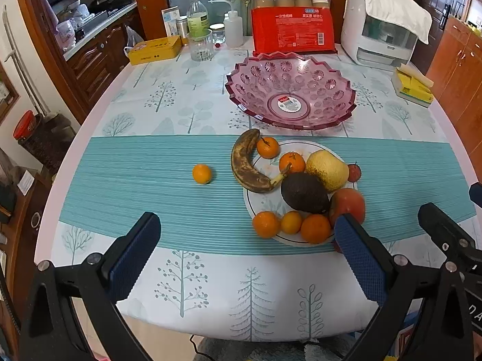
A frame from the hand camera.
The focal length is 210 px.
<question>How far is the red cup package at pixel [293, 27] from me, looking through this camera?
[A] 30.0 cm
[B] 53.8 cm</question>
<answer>B</answer>
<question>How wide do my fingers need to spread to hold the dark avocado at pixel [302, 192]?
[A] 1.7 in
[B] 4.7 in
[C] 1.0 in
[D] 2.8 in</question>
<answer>D</answer>
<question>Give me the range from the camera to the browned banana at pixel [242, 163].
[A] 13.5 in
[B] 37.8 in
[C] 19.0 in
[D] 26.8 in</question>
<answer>A</answer>
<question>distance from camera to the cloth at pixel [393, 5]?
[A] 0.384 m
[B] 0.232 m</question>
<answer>A</answer>
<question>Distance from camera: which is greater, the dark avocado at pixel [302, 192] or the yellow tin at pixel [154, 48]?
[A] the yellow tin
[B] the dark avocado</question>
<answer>A</answer>
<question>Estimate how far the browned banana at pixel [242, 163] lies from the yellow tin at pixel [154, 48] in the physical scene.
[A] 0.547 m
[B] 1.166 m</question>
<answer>A</answer>
